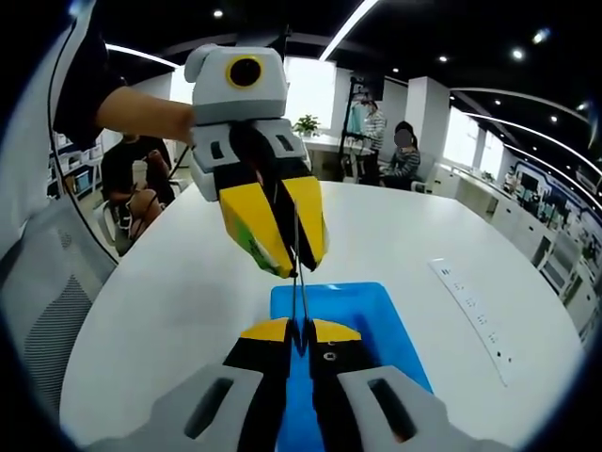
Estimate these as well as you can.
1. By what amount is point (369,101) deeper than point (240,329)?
Approximately 1.23 m.
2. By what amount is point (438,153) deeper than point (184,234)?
Approximately 2.84 m.
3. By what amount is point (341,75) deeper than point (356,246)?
Approximately 2.89 m.
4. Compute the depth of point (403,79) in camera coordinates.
Approximately 3.03 m.
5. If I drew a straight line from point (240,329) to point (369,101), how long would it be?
Approximately 1.87 m.
